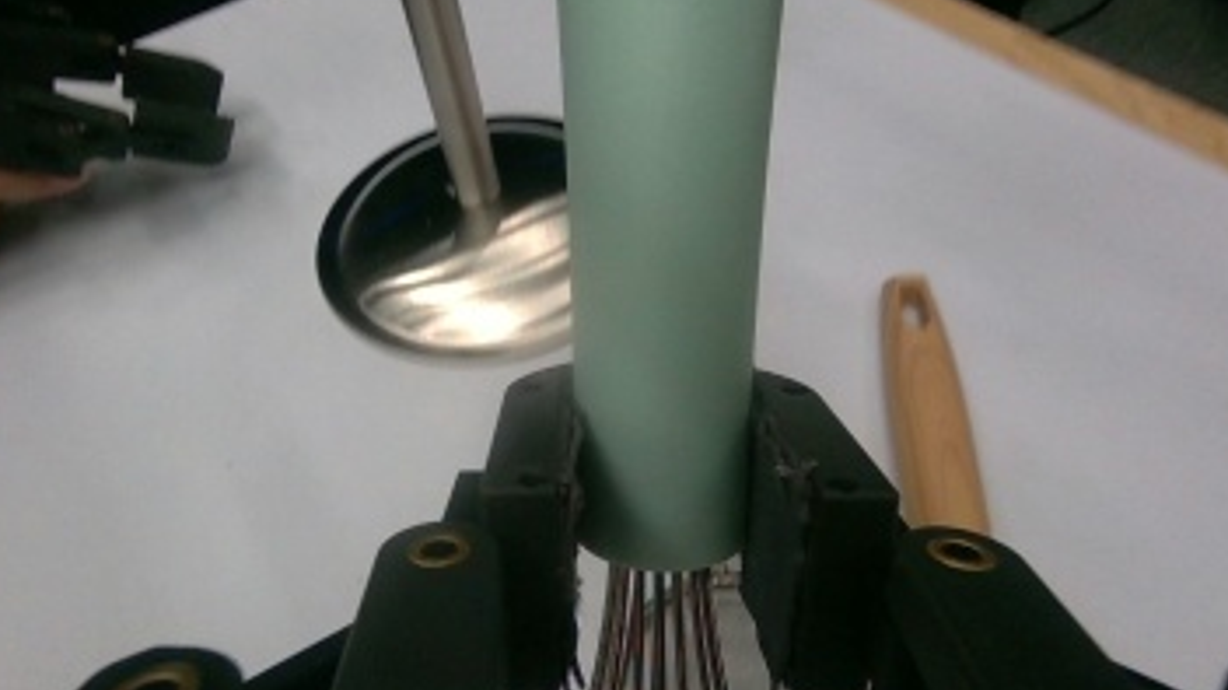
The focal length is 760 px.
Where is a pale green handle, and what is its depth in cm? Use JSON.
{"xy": [666, 40], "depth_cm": 7.4}
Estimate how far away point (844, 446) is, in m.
0.082
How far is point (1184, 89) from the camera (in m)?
1.267
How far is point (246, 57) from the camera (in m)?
0.420
